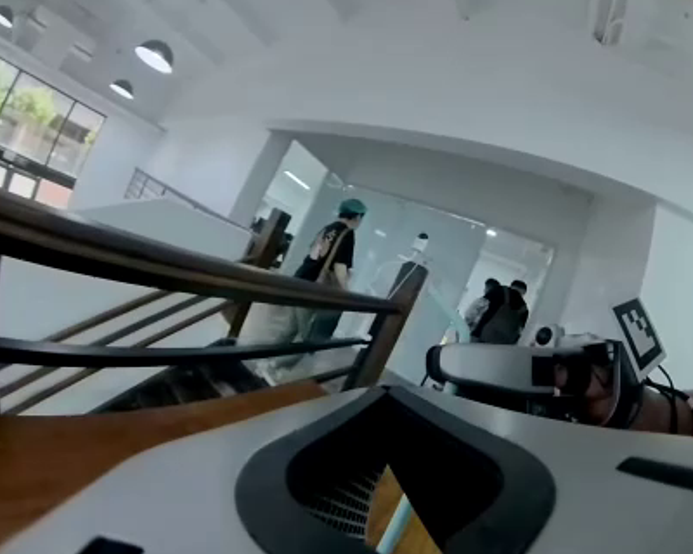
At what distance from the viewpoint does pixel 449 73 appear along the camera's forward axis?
5.234ft

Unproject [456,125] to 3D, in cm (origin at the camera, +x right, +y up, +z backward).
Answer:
(73.2, 104.2, -151.9)

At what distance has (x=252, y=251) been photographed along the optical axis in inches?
96.09

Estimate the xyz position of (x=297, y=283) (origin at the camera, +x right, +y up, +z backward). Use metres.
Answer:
(-0.147, -0.019, -0.787)

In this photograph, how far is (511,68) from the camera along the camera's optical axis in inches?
52.96

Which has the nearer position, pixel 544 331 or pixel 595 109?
pixel 544 331

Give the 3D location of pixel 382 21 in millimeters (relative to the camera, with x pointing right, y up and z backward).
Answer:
(282, 2718, -2055)

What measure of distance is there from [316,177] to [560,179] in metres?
4.083

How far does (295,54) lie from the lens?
2.676m

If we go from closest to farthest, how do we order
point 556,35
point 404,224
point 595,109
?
point 595,109 → point 556,35 → point 404,224

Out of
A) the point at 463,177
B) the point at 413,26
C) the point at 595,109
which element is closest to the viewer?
the point at 595,109

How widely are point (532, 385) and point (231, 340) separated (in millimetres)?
2727

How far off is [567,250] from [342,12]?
4.022 metres

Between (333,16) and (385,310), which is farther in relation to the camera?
(333,16)

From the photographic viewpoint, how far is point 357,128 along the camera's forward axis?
6.677ft

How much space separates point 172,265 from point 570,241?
3795mm

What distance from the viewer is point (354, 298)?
43.70 inches

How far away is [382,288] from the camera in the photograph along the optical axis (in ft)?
12.845

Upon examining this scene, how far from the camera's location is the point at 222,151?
352.2 cm

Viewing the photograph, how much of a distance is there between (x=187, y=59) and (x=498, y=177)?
5897 mm

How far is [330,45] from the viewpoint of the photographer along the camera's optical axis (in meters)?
2.372

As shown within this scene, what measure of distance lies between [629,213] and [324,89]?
2.924 meters

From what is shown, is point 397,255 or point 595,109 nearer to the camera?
point 595,109
